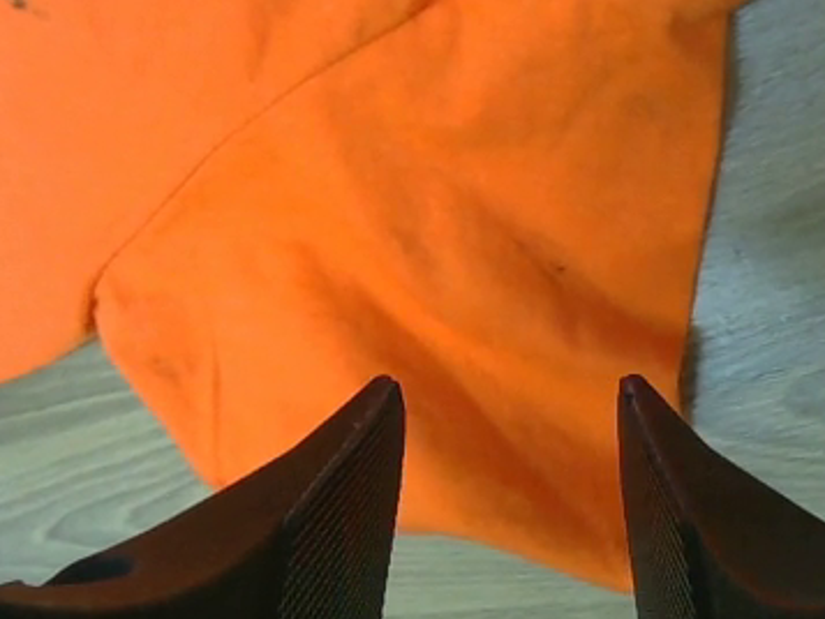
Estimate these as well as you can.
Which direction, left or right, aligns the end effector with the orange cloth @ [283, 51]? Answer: Left, judging by the image.
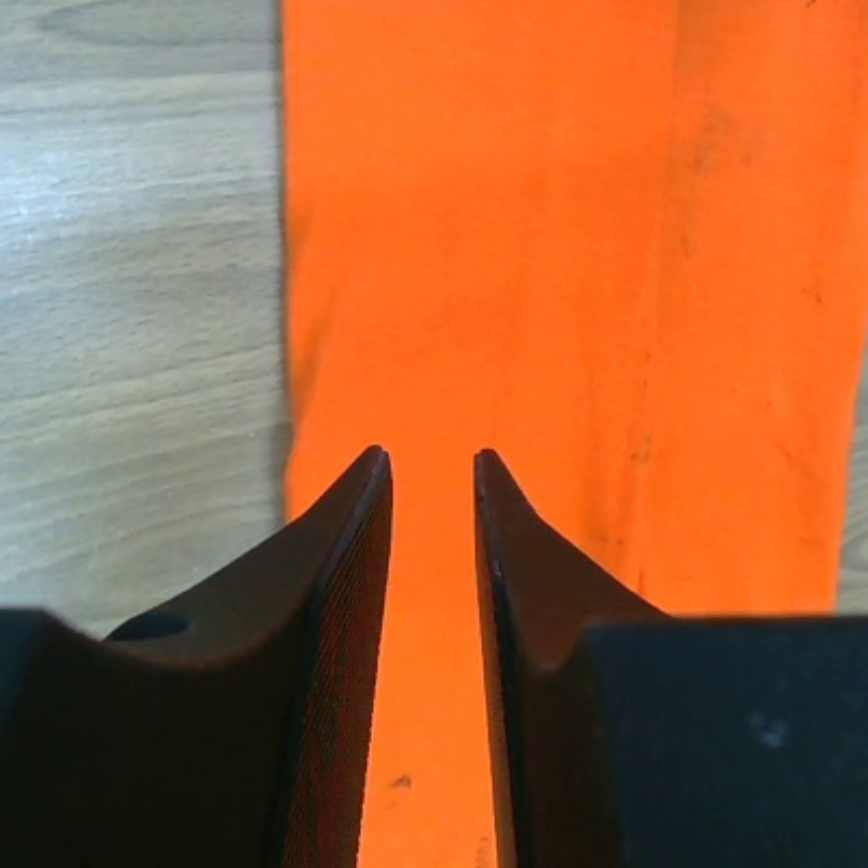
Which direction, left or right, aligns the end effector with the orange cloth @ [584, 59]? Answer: Right, judging by the image.
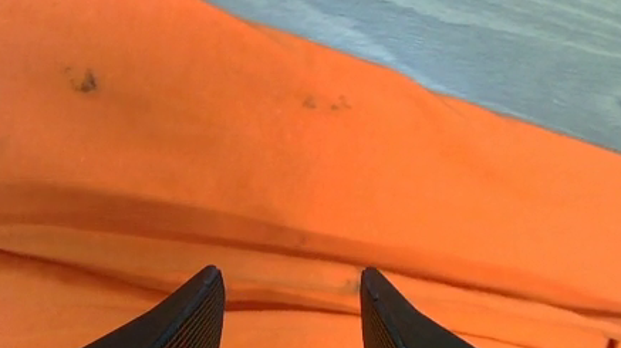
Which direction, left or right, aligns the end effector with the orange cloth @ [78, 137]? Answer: Left, judging by the image.
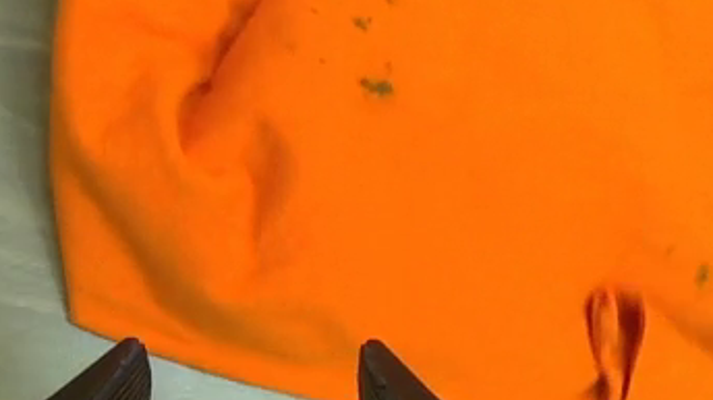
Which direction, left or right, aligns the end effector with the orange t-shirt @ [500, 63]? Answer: Right, judging by the image.
